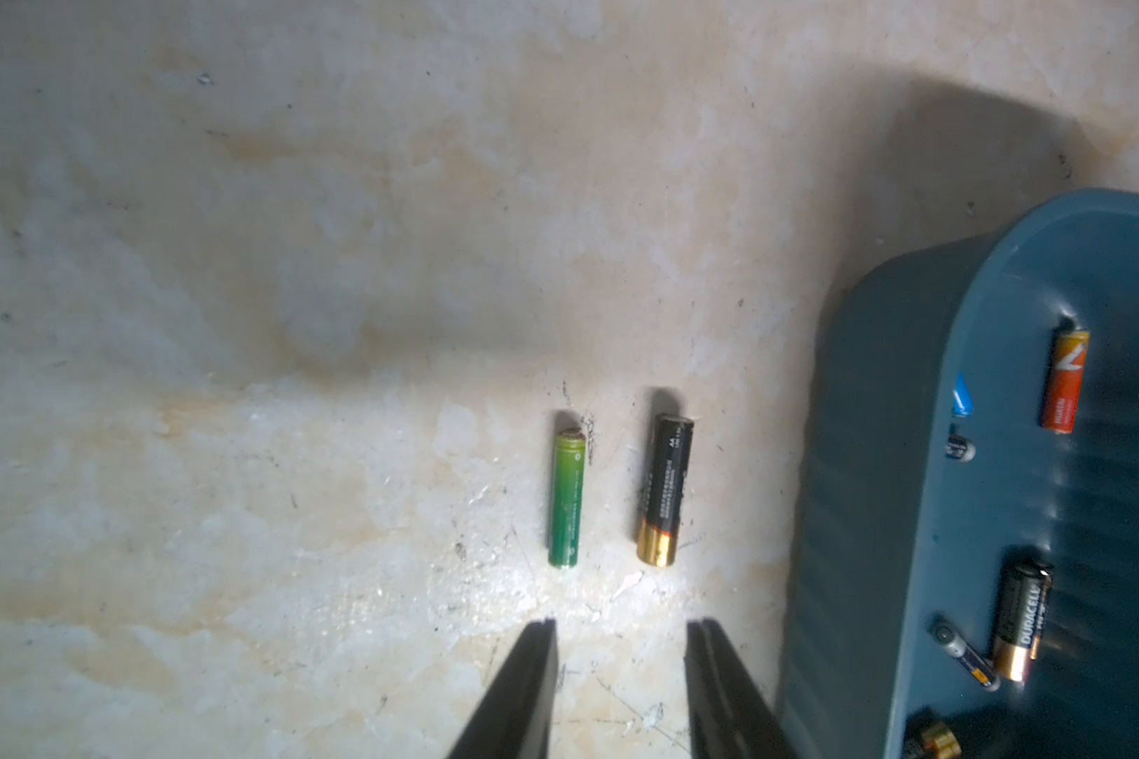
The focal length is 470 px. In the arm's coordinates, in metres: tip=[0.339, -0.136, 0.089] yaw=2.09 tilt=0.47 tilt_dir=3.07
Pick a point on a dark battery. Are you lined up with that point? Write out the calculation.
Dark battery: at (671, 443)
Going straight down, the gripper lands at: (579, 519)
Gap right in the image ≈ 0.031 m
Gap up in the image ≈ 0.024 m
Image right, in the arm's axes = (cos(yaw), sin(yaw)) = (cos(2.09), sin(2.09)) = (-0.496, 0.868)
Image up, in the arm's axes = (-sin(yaw), cos(yaw)) = (-0.868, -0.496)
Move = gap right * image right + gap up * image up = 0.031 * (-0.496, 0.868) + 0.024 * (-0.868, -0.496) = (-0.036, 0.015) m
Goal = tip + move = (0.339, -0.136) + (-0.036, 0.015) = (0.303, -0.121) m
Distance to move = sqrt((-0.036)^2 + 0.015^2) = 0.039 m
Lined up (within 0.02 m)? 0.039 >= 0.02, so no
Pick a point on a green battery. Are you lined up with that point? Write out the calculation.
Green battery: at (568, 455)
Going straight down, the gripper lands at: (579, 519)
Gap right in the image ≈ -0.004 m
Gap up in the image ≈ 0.022 m
Image right, in the arm's axes = (cos(yaw), sin(yaw)) = (cos(2.09), sin(2.09)) = (-0.496, 0.868)
Image up, in the arm's axes = (-sin(yaw), cos(yaw)) = (-0.868, -0.496)
Move = gap right * image right + gap up * image up = -0.004 * (-0.496, 0.868) + 0.022 * (-0.868, -0.496) = (-0.017, -0.014) m
Goal = tip + move = (0.339, -0.136) + (-0.017, -0.014) = (0.322, -0.150) m
Distance to move = sqrt((-0.017)^2 + (-0.014)^2) = 0.022 m
Lined up (within 0.02 m)? 0.022 >= 0.02, so no
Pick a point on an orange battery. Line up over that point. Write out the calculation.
Orange battery: at (1073, 341)
Going straight down, the gripper lands at: (579, 519)
Gap right in the image ≈ 0.217 m
Gap up in the image ≈ 0.056 m
Image right, in the arm's axes = (cos(yaw), sin(yaw)) = (cos(2.09), sin(2.09)) = (-0.496, 0.868)
Image up, in the arm's axes = (-sin(yaw), cos(yaw)) = (-0.868, -0.496)
Move = gap right * image right + gap up * image up = 0.217 * (-0.496, 0.868) + 0.056 * (-0.868, -0.496) = (-0.156, 0.161) m
Goal = tip + move = (0.339, -0.136) + (-0.156, 0.161) = (0.183, 0.025) m
Distance to move = sqrt((-0.156)^2 + 0.161^2) = 0.224 m
Lined up already (within 0.02 m)? 0.224 >= 0.02, so no
